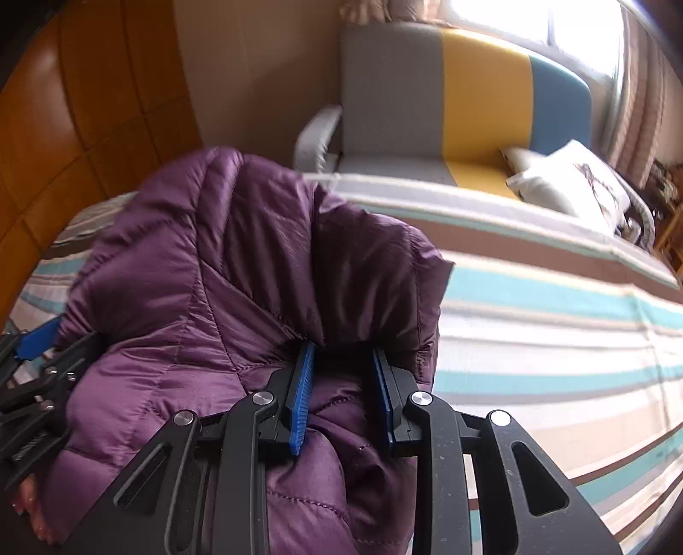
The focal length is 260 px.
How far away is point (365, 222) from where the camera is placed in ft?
0.37

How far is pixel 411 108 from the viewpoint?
68.2cm

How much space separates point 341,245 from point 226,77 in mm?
1304

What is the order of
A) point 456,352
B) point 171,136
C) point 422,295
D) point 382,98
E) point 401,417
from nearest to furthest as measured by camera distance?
point 401,417 < point 422,295 < point 456,352 < point 382,98 < point 171,136

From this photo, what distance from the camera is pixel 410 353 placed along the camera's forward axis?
0.342 ft

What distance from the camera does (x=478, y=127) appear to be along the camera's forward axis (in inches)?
26.51

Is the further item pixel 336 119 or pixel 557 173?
pixel 336 119

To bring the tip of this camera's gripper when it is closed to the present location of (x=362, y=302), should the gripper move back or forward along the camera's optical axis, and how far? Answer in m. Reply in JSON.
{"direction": "back", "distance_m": 0.022}

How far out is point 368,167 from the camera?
0.75 m

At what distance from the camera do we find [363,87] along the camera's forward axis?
662 millimetres

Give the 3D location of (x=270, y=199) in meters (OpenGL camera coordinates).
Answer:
(-0.037, 0.041, -0.124)

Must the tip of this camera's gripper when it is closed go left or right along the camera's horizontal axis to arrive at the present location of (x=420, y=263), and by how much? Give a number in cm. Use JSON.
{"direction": "right", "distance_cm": 3.0}

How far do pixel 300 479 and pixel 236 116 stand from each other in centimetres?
136.8

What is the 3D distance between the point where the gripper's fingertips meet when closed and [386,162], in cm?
77.8

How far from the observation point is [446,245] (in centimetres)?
26.6

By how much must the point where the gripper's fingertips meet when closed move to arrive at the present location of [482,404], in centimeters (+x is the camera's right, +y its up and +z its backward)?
(9.7, -5.1, -2.3)

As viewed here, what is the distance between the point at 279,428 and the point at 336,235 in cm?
8.2

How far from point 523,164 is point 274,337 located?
83.3 cm

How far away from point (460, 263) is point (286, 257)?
191mm

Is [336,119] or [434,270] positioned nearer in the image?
[434,270]

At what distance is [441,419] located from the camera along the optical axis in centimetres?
6.4

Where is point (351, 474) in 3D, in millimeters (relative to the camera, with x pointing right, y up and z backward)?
(3, -71, -77)

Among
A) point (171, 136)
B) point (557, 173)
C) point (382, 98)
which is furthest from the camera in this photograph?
point (171, 136)

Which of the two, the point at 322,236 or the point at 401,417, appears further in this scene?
the point at 322,236

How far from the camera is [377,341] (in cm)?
10.8

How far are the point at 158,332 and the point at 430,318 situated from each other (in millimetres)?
134

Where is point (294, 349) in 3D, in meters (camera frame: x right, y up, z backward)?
(-0.022, -0.031, -0.116)
